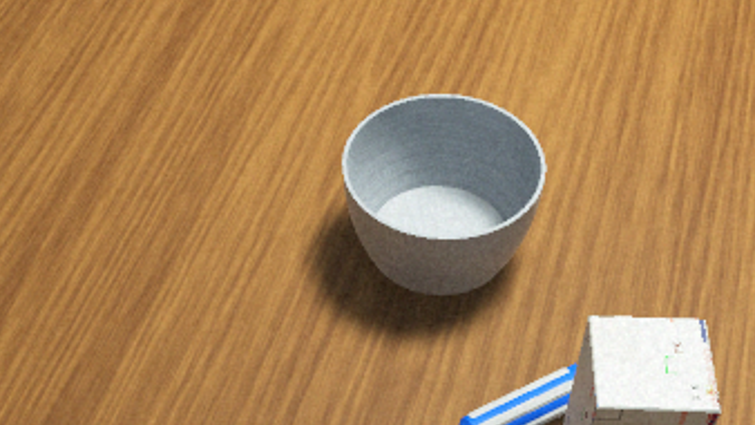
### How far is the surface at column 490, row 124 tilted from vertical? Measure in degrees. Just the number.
4

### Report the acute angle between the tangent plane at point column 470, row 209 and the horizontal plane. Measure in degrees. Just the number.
1

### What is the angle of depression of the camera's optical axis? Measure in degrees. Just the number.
47

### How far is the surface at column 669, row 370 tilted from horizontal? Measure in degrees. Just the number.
0

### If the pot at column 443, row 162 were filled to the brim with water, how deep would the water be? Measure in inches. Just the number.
2.3

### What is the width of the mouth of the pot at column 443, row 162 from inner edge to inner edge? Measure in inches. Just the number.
4.1

